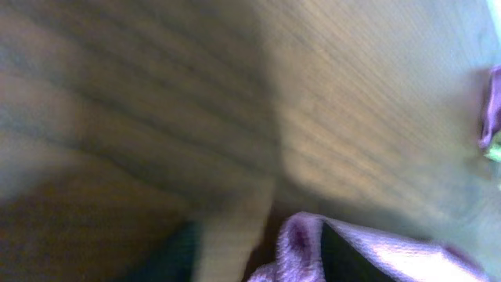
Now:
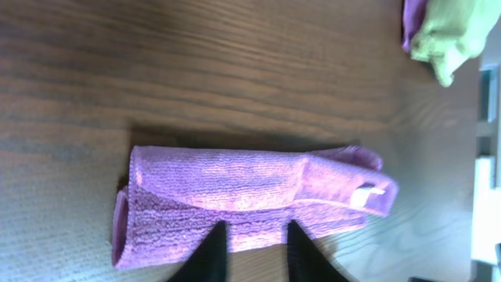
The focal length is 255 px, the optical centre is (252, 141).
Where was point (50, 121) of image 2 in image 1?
[207, 146]
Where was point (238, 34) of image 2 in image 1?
[389, 91]
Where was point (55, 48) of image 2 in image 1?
[242, 49]
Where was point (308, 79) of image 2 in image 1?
[424, 156]
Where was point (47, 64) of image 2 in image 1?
[229, 66]
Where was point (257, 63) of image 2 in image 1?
[396, 127]
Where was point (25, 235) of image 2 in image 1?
out of view
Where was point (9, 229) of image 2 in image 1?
out of view
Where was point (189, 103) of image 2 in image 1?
[339, 158]
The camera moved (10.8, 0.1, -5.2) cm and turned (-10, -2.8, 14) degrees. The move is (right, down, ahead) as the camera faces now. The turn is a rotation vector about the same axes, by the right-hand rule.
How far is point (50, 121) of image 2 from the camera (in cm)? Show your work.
In image 1: (207, 146)
Lens distortion: small
Corrected for the turn = (207, 146) rotated by (10, 2.8, -14) degrees = (216, 111)
Parallax in x = 216 − 50 = 166 px
Pixels from centre = 216 − 252 = -36 px
Depth = (focal length × move right − pixels from centre × move ahead) ÷ parallax = (255 × 10.8 − (-36) × (-5.2)) ÷ 166 = (2754 − 187.2) ÷ 166 = 2566.8 ÷ 166 = 15.5 cm
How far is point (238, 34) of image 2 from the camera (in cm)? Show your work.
In image 1: (389, 91)
Lens distortion: small
Corrected for the turn = (389, 91) rotated by (10, 2.8, -14) degrees = (391, 4)
Parallax in x = 391 − 238 = 153 px
Pixels from centre = 391 − 252 = 139 px
Depth = (focal length × move right − pixels from centre × move ahead) ÷ parallax = (255 × 10.8 − 139 × (-5.2)) ÷ 153 = (2754 − (-722.8)) ÷ 153 = 3476.8 ÷ 153 = 22.7 cm
